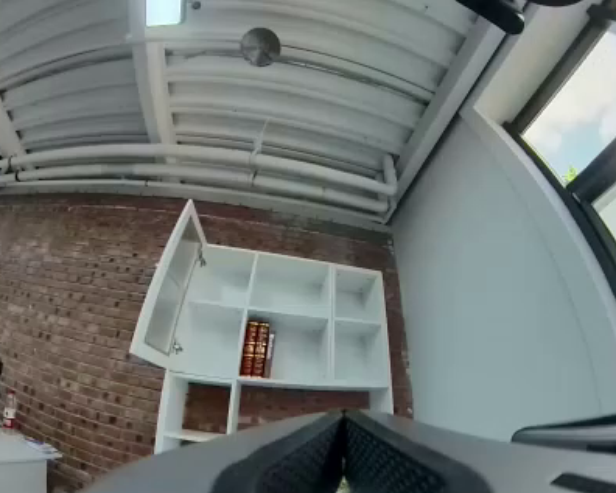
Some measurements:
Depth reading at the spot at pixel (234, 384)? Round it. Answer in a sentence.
That's 82 centimeters.
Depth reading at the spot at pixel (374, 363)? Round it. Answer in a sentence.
That's 109 centimeters.
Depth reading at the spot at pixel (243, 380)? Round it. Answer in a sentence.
That's 85 centimeters.
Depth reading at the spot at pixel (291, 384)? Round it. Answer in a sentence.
That's 90 centimeters.
